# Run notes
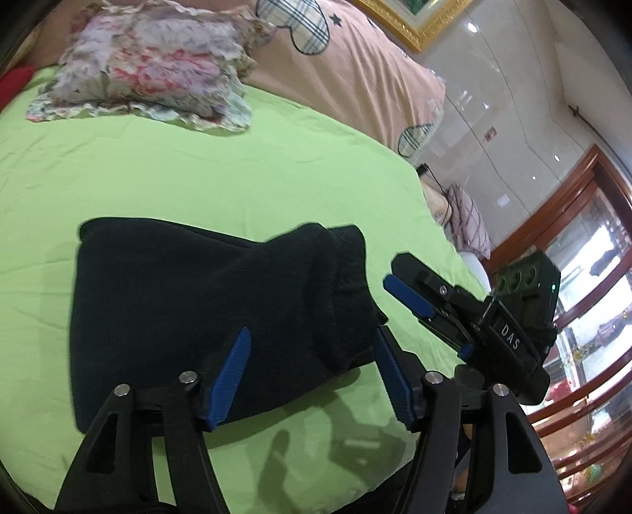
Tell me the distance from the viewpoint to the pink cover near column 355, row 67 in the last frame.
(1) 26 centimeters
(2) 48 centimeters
(2)
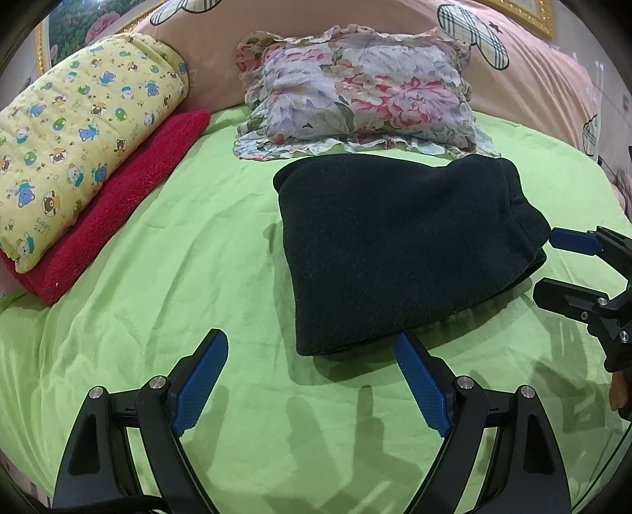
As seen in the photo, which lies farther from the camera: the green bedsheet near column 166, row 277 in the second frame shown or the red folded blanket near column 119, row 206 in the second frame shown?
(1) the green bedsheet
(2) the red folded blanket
(2)
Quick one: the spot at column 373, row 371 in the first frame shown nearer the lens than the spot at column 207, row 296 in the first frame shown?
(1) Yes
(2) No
(2)
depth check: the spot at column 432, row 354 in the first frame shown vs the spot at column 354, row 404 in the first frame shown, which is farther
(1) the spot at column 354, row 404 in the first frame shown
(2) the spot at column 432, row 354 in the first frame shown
(2)
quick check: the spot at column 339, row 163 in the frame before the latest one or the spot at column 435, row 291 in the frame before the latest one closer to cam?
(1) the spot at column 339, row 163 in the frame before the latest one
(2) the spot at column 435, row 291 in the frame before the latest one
(2)
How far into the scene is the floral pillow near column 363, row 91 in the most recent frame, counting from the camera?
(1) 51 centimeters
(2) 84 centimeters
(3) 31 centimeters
(3)
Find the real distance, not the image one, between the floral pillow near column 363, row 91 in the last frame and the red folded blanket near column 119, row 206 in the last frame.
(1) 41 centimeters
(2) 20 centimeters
(1)
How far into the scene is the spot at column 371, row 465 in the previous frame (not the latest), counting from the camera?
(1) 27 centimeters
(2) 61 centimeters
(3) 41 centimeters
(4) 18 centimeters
(4)
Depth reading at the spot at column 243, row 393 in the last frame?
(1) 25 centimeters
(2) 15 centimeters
(2)
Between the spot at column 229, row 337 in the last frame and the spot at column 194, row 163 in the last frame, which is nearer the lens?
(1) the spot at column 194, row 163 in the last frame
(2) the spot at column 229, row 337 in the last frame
(2)
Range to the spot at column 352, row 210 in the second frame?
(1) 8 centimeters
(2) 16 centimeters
(2)
